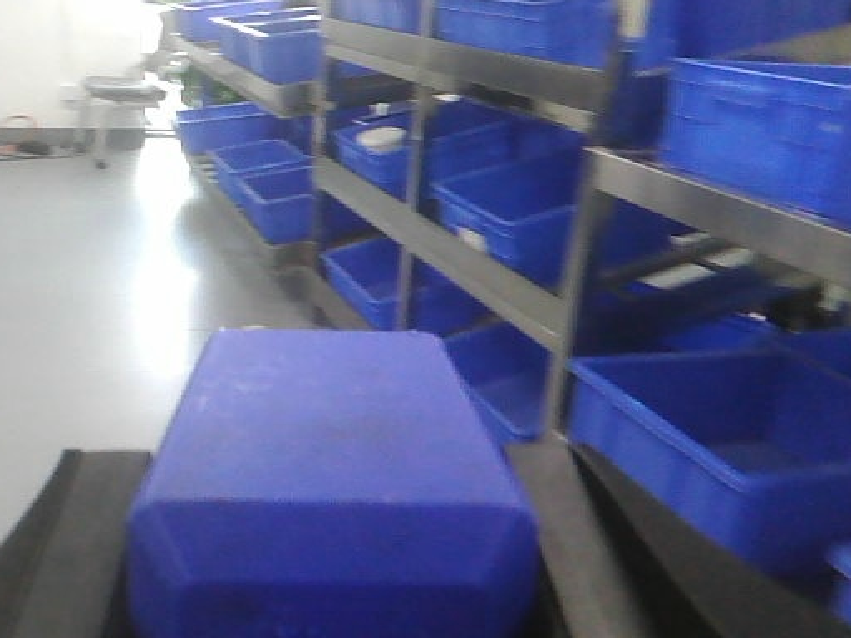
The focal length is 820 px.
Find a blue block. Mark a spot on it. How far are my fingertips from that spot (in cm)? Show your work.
Where the fingertips would meet: pixel (324, 483), depth ≈ 12.0 cm
Blue block: pixel (331, 517), depth ≈ 8.2 cm
Forward = object depth - fingertip depth = 8.2 - 12.0 = -3.8 cm
Right of the fingertips ≈ 0.1 cm
Down from the fingertips ≈ -0.6 cm
Straight-line distance = √(forward² + right² + down²) = √((-3.8)² + 0.1² + (-0.6)²) = 3.8 cm
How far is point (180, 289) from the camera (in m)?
3.19
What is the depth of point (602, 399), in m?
1.19
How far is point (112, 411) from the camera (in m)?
2.35
